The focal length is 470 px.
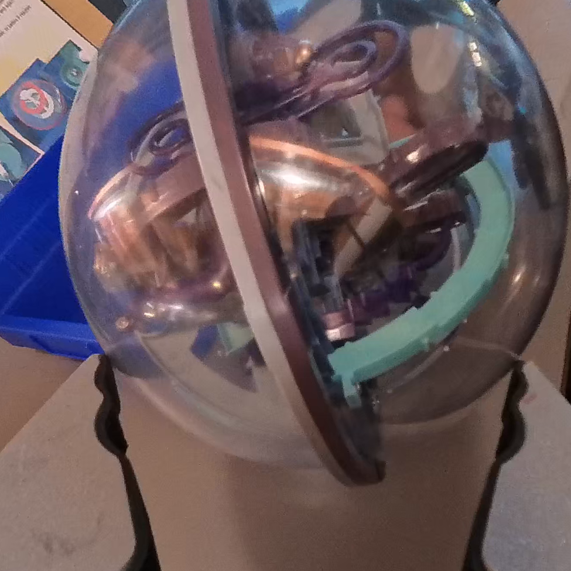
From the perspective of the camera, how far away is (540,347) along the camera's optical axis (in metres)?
0.23

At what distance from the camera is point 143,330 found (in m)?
0.11

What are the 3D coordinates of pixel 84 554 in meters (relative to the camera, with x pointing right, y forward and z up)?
(-0.031, 0.066, -0.041)

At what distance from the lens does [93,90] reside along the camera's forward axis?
0.12 metres

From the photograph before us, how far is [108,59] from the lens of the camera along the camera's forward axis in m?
0.12

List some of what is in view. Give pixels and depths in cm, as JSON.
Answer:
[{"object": "blue bin", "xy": [19, 269], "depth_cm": 43.4}, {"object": "maze ball", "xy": [298, 207], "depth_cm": 9.7}]

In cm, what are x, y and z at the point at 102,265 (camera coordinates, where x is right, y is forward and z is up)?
(-4.1, 11.4, 0.2)

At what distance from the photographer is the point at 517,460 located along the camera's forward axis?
0.08 metres

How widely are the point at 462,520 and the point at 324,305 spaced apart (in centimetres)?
15.4

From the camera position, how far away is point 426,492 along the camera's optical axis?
0.664 feet

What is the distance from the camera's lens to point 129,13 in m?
0.13

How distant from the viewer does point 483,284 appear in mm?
99
